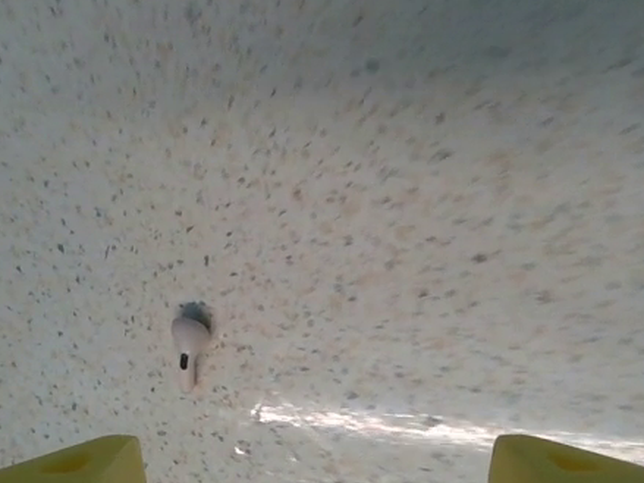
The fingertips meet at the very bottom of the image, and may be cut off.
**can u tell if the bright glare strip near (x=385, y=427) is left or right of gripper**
My answer: right.

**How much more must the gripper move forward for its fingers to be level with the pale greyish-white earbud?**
0.119 meters ahead.

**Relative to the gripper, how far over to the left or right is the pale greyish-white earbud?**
0.047 meters to the left or so.

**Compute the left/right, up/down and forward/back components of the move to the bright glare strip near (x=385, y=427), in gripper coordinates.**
Move the gripper 0.027 meters to the right, 0.082 meters down and 0.095 meters forward.

